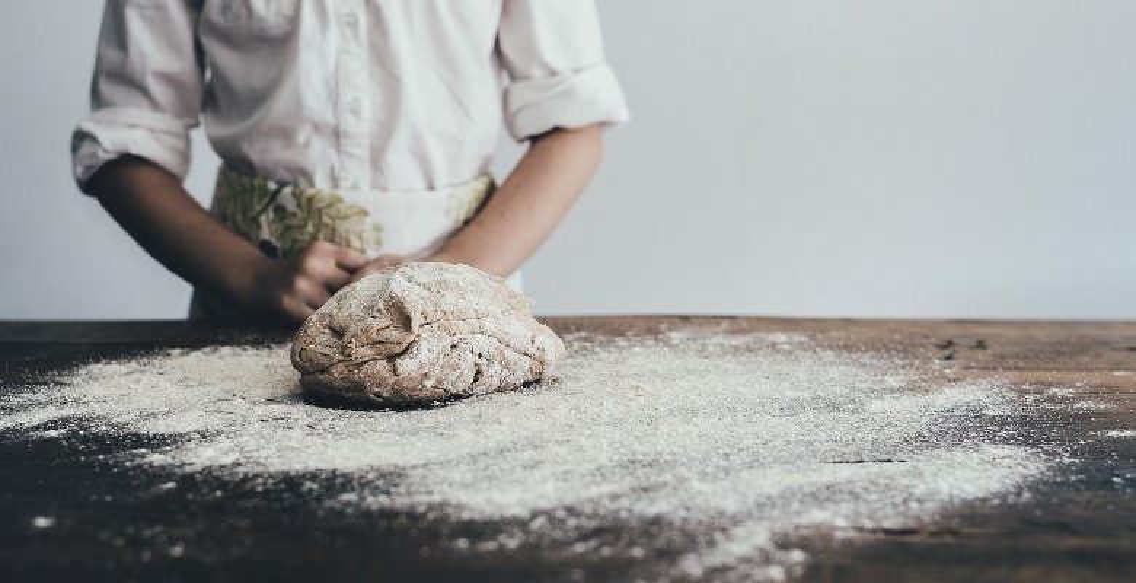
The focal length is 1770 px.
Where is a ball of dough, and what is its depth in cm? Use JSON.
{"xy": [423, 338], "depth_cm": 159.7}
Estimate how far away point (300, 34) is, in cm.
203.5
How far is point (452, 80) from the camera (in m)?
2.110
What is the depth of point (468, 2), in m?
2.089
